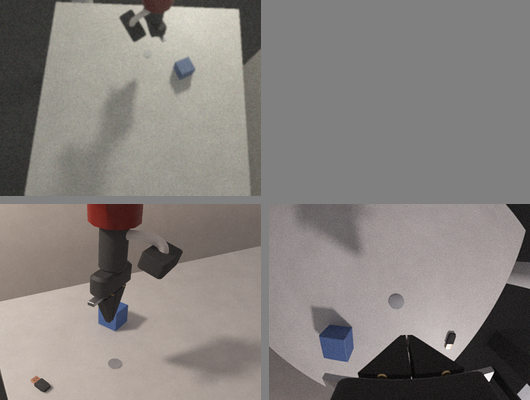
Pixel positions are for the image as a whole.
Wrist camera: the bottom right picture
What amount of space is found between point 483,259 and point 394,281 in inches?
6.82

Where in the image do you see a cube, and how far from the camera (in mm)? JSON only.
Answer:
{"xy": [337, 342], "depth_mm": 181}

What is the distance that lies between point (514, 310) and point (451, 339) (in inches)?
67.28

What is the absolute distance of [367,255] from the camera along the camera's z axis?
19.6cm

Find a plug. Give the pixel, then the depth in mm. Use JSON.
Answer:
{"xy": [450, 340], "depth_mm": 235}

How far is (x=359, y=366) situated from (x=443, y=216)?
33.0 centimetres

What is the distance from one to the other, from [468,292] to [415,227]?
0.485ft

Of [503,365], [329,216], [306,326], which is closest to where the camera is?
[329,216]

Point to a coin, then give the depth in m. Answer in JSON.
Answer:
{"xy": [396, 302], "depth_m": 0.216}

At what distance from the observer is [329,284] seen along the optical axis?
0.666 feet

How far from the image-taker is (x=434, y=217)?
0.606 feet

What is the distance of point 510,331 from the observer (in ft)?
4.358

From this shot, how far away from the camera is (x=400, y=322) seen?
0.227m

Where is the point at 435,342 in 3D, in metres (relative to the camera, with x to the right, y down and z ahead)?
(0.070, 0.079, 0.243)

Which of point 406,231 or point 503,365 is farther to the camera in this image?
point 503,365

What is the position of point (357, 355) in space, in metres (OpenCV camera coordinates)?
(-0.083, 0.106, 0.241)

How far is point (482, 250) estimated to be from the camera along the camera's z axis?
0.202 meters

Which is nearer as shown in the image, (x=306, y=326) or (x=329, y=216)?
(x=329, y=216)

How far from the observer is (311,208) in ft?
0.537

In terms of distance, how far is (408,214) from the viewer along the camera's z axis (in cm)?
18.2
